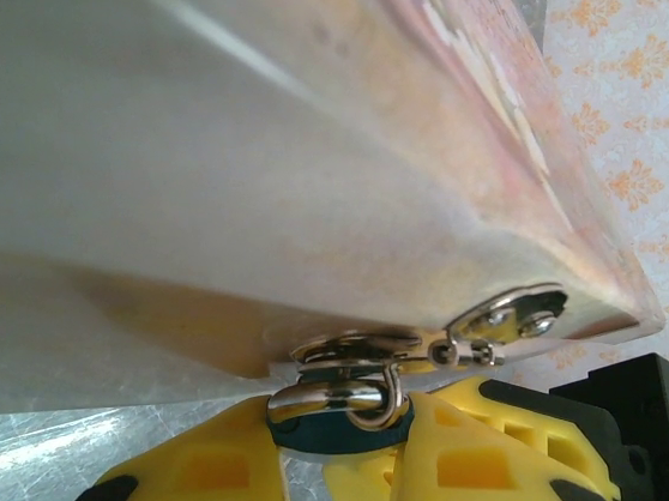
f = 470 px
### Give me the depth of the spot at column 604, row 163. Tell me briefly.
The depth is 22.7 inches.

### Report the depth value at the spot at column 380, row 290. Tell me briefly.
I'd say 2.8 inches.

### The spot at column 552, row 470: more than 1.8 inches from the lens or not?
yes

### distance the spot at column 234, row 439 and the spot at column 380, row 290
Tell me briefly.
About 1.3 inches apart.

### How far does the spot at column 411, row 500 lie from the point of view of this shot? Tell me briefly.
Looks like 2.3 inches.

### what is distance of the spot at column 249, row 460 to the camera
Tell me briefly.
It's about 2.7 inches away.

